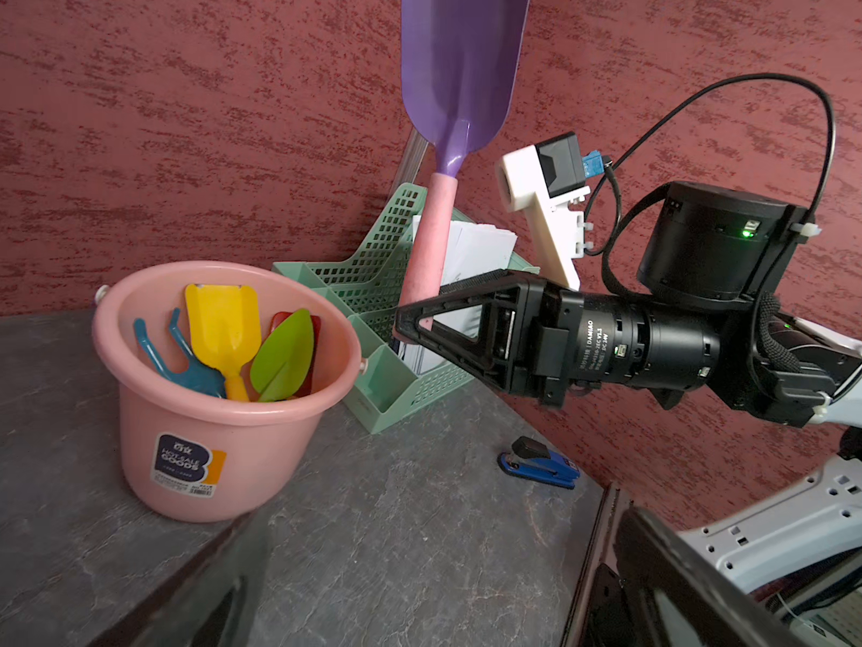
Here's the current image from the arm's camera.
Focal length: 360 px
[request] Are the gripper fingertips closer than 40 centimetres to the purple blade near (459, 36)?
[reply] yes
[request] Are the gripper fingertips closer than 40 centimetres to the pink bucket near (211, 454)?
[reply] yes
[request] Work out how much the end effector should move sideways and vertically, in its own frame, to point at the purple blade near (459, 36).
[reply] 0.9 centimetres to the right / 12.8 centimetres up
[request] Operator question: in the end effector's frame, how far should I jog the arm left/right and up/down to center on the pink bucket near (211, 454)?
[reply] 19.0 centimetres to the left / 13.8 centimetres down
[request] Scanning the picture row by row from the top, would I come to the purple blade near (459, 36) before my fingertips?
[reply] yes
